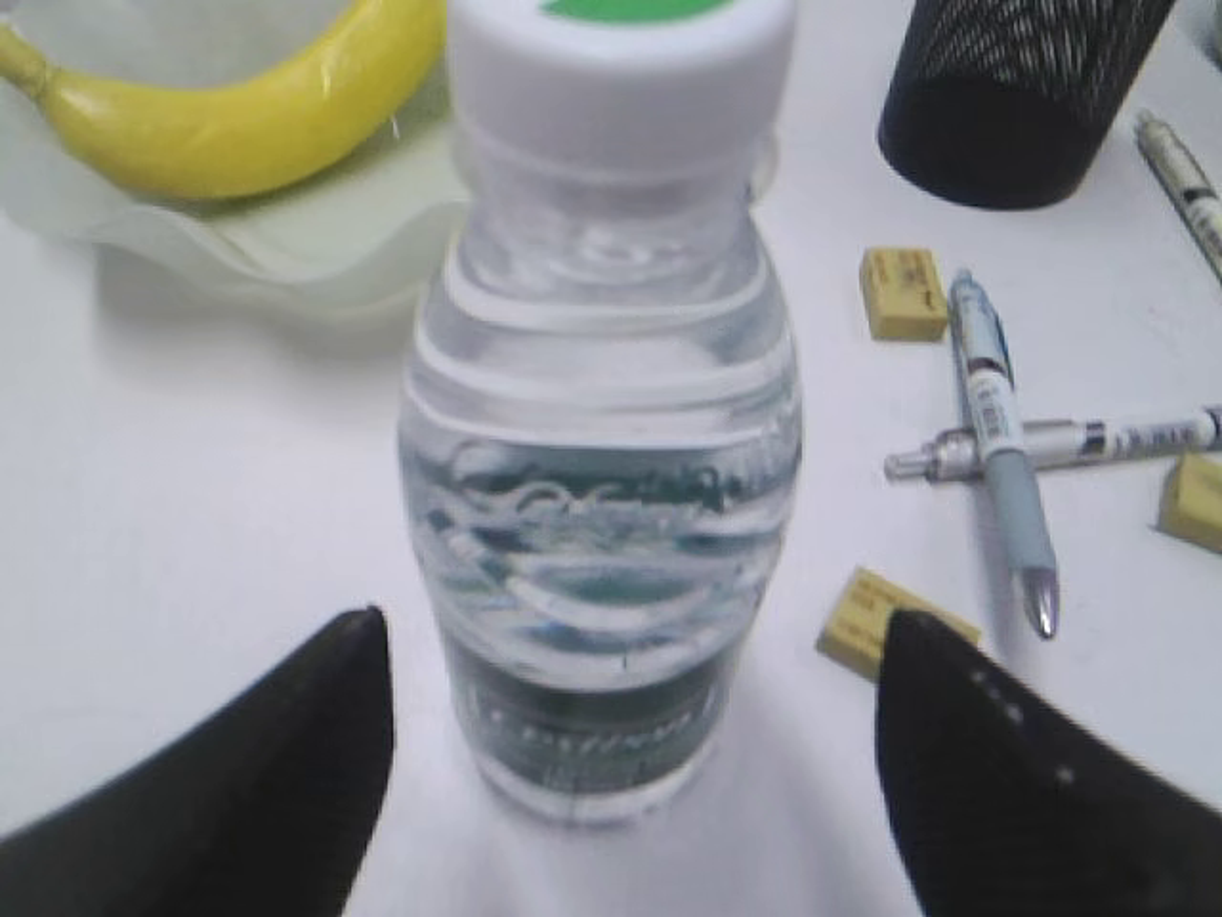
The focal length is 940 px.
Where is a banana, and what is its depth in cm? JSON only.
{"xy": [256, 134], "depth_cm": 30.6}
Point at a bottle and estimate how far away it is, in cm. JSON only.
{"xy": [600, 428], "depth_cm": 10.7}
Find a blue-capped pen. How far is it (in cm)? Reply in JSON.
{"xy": [986, 377], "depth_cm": 26.3}
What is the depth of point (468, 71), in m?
0.08
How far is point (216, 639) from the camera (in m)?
0.23
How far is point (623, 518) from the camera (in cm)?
11.2
